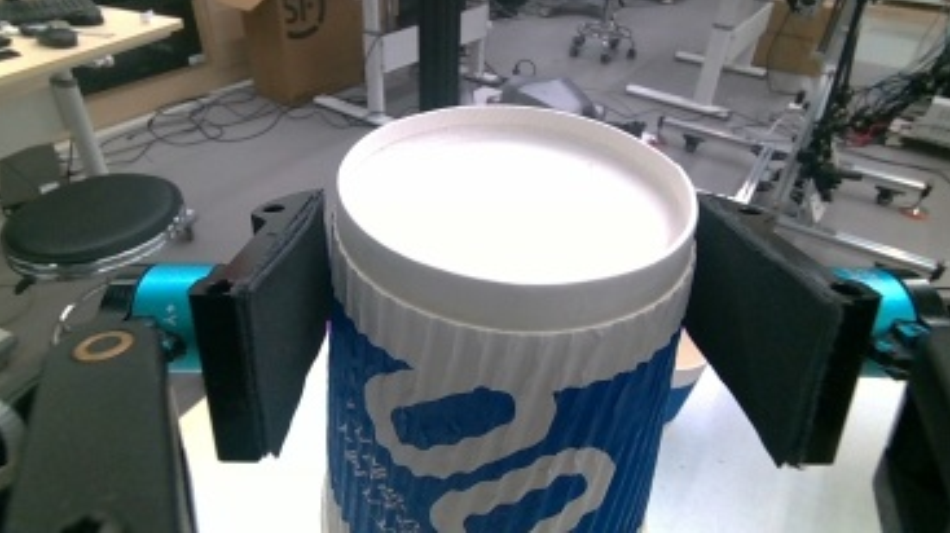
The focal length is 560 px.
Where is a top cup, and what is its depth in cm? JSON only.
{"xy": [513, 340], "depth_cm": 6.6}
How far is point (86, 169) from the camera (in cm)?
163.9
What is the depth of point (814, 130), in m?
1.631
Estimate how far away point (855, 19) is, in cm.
145.1
